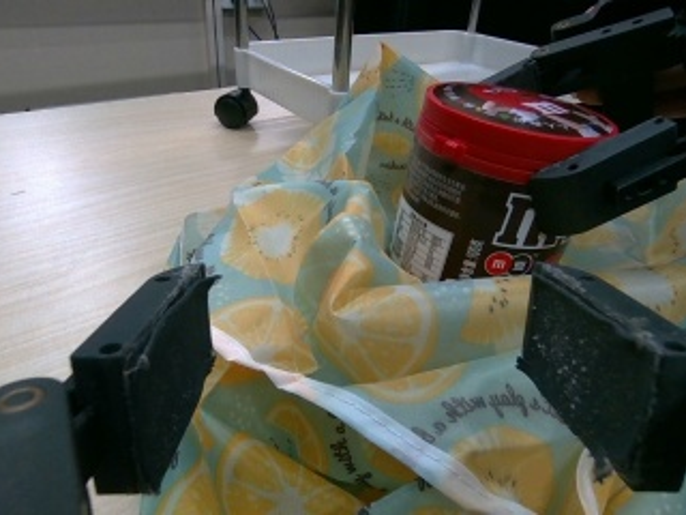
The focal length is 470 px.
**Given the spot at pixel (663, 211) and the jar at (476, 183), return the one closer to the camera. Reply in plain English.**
Between the spot at pixel (663, 211) and the jar at (476, 183), the one closer to the camera is the jar at (476, 183).

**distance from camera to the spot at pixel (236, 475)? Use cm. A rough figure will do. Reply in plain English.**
Relative to the camera, the spot at pixel (236, 475) sits at a depth of 14cm.

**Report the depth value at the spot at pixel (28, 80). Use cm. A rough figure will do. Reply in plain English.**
In this image, the depth of the spot at pixel (28, 80) is roughly 144cm.

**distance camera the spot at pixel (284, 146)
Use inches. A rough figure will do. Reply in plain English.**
The spot at pixel (284, 146) lies at roughly 17in from the camera.

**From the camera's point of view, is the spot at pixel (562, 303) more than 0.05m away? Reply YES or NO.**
YES

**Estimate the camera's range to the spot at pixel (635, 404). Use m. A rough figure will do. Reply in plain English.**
In camera coordinates, the spot at pixel (635, 404) has a depth of 0.07m.

